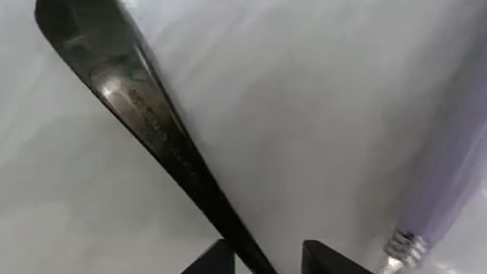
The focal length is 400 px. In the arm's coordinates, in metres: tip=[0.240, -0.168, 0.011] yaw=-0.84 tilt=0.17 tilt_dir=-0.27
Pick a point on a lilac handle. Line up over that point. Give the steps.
Lilac handle: at (477, 124)
Spot straight below the gripper: (247, 220)
Offset right in the image ≈ 0.081 m
Offset up in the image ≈ 0.033 m
Image right, in the arm's axes = (cos(yaw), sin(yaw)) = (cos(-0.84), sin(-0.84)) = (0.667, -0.745)
Image up, in the arm's axes = (-sin(yaw), cos(yaw)) = (0.745, 0.667)
Move = offset right × image right + offset up × image up = 0.081 × (0.667, -0.745) + 0.033 × (0.745, 0.667) = (0.079, -0.038) m
Target = tip + move = (0.240, -0.168) + (0.079, -0.038) = (0.319, -0.206) m
Length of the move = √(0.079² + (-0.038)²) = 0.088 m
Lined up before moving (within 0.02 m)? 0.088 ≥ 0.02, so no
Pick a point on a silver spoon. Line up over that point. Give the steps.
Silver spoon: at (149, 111)
Spot straight below the gripper: (247, 220)
Offset right in the image ≈ -0.031 m
Offset up in the image ≈ 0.040 m
Image right, in the arm's axes = (cos(yaw), sin(yaw)) = (cos(-0.84), sin(-0.84)) = (0.667, -0.745)
Image up, in the arm's axes = (-sin(yaw), cos(yaw)) = (0.745, 0.667)
Move = offset right × image right + offset up × image up = -0.031 × (0.667, -0.745) + 0.040 × (0.745, 0.667) = (0.009, 0.050) m
Target = tip + move = (0.240, -0.168) + (0.009, 0.050) = (0.249, -0.118) m
Length of the move = √(0.009² + 0.050²) = 0.051 m
Lined up before moving (within 0.02 m)? 0.051 ≥ 0.02, so no
